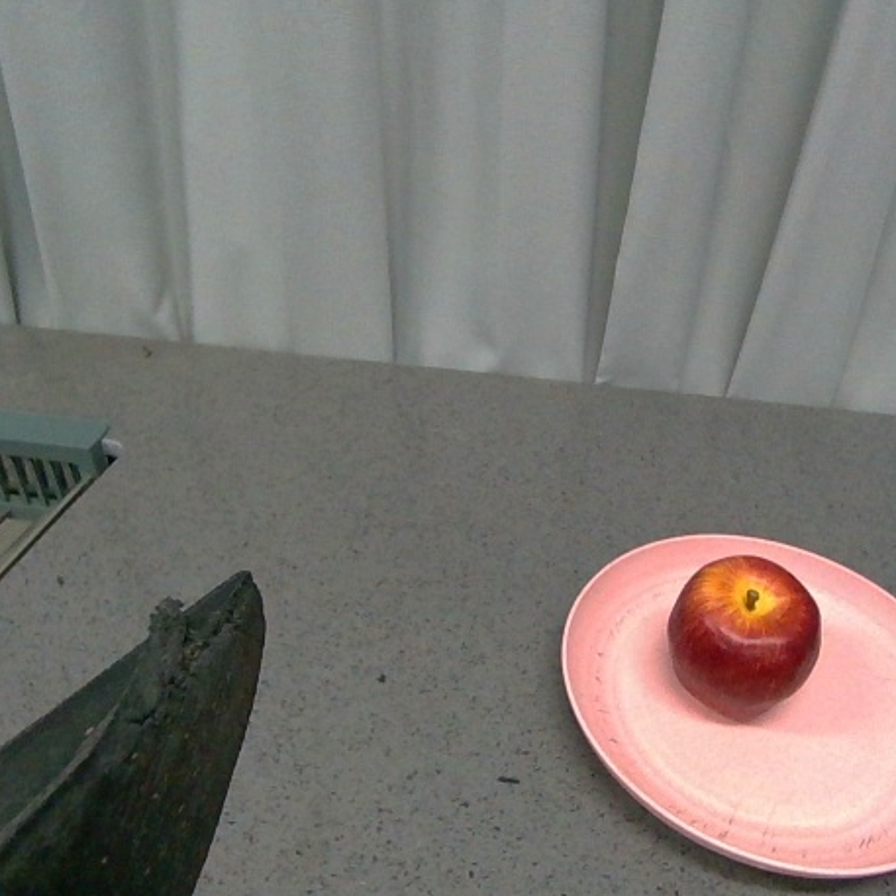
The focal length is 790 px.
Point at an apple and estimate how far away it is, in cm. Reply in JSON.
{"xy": [744, 622], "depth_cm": 39.8}
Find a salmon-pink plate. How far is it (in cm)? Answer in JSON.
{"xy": [828, 789], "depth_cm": 39.5}
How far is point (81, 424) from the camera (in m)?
0.652
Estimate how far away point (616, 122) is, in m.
0.649
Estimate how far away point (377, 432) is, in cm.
66.5
